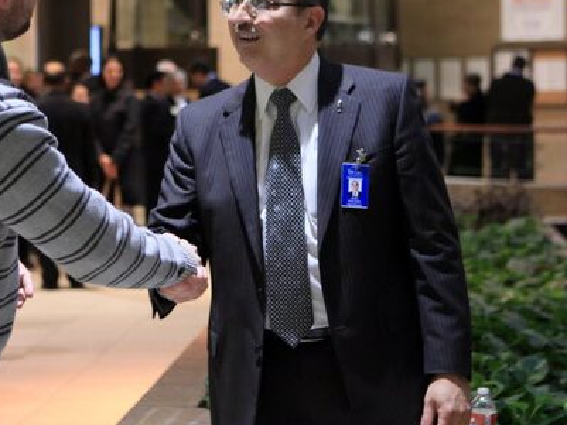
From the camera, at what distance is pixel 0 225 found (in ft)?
9.17

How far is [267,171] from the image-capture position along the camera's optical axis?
3.16 meters

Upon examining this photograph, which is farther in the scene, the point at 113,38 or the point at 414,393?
the point at 113,38

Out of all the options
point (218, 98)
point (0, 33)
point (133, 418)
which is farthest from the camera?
point (133, 418)

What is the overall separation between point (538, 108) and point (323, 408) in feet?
70.7

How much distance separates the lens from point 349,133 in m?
3.10

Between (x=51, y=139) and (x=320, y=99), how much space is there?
2.22 ft

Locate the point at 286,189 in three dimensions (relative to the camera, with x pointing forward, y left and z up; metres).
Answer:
(3.13, -0.01, 0.05)

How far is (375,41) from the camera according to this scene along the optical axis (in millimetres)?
23225

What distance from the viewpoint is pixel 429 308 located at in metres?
3.06

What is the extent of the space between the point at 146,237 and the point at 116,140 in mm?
11199

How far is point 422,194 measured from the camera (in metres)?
3.09

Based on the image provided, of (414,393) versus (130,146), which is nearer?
(414,393)

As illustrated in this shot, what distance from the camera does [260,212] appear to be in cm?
315

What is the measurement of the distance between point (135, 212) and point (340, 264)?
13.5 metres

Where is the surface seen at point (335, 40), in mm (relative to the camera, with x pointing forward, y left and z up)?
(22419, -789, 2600)

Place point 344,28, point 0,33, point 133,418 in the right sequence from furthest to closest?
point 344,28, point 133,418, point 0,33

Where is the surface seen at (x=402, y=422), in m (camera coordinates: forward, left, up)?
(3.09, -0.24, -0.43)

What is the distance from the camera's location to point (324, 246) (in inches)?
121

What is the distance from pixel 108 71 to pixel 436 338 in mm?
11293

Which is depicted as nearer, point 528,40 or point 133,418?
point 133,418

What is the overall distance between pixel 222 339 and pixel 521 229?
9.01 meters

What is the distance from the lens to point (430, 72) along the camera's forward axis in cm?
2603
